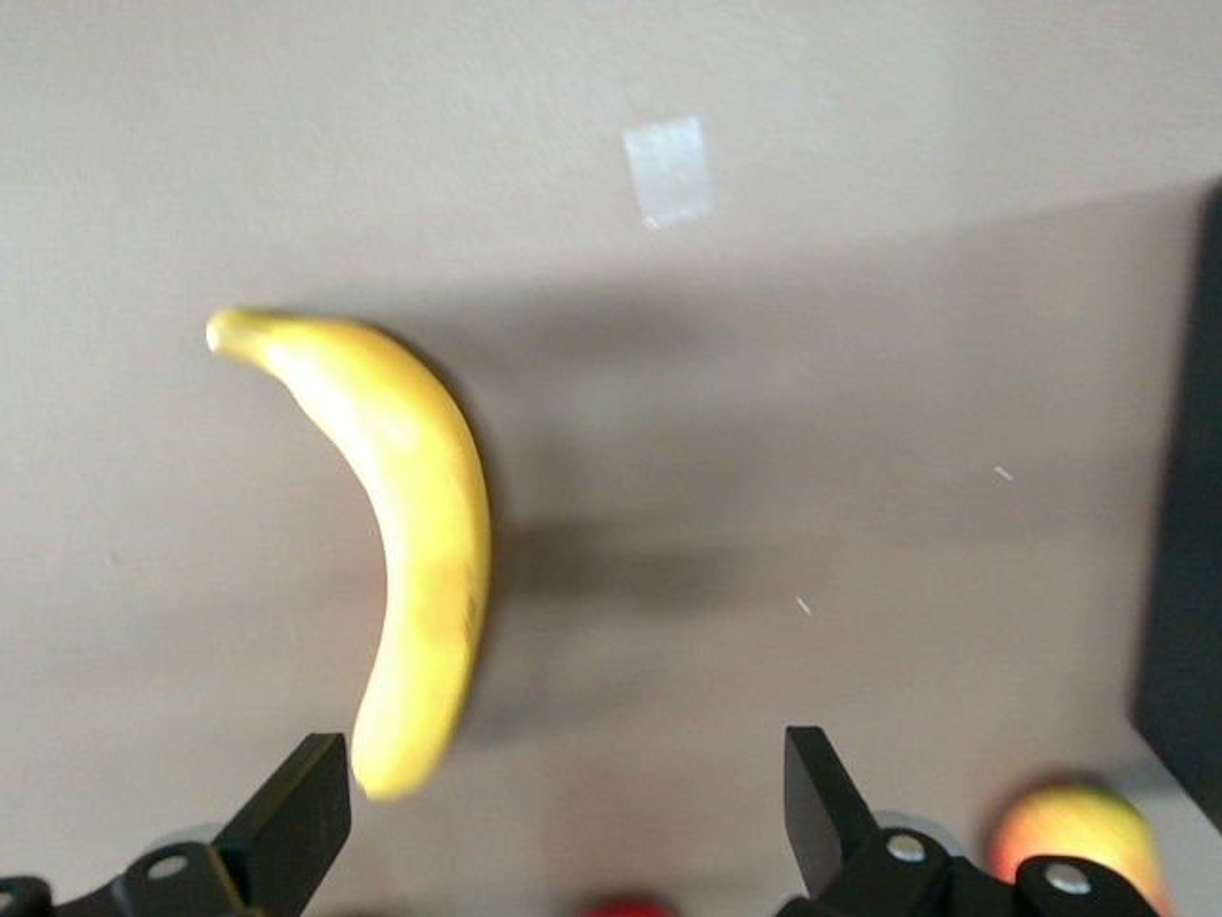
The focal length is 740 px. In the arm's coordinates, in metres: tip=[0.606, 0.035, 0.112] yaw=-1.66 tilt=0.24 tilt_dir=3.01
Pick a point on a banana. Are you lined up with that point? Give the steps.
Banana: pixel (411, 537)
Spot straight below the gripper: (591, 529)
Error right in the image ≈ -0.057 m
Error up in the image ≈ 0.013 m
Image right, in the arm's axes = (cos(yaw), sin(yaw)) = (cos(-1.66), sin(-1.66)) = (-0.089, -0.996)
Image up, in the arm's axes = (-sin(yaw), cos(yaw)) = (0.996, -0.089)
Move = error right · image right + error up · image up = -0.057 · (-0.089, -0.996) + 0.013 · (0.996, -0.089) = (0.018, 0.056) m
Goal = tip + move = (0.606, 0.035) + (0.018, 0.056) = (0.624, 0.091) m
Length of the move = √(0.018² + 0.056²) = 0.059 m
Lined up (within 0.02 m)? 0.059 ≥ 0.02, so no
